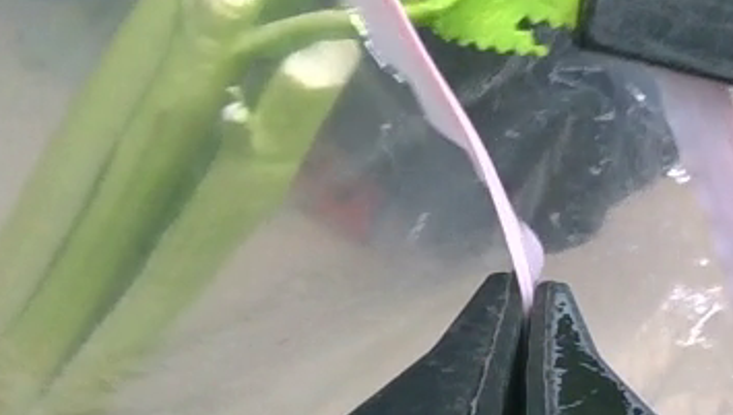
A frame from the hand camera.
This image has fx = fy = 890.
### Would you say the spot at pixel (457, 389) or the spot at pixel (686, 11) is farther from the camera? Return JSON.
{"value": "spot at pixel (686, 11)"}

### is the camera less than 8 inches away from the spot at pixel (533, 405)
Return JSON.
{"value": true}

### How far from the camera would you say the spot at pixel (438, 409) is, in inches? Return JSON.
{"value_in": 3.5}

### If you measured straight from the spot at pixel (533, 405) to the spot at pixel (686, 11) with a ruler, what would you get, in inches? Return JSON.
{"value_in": 4.6}

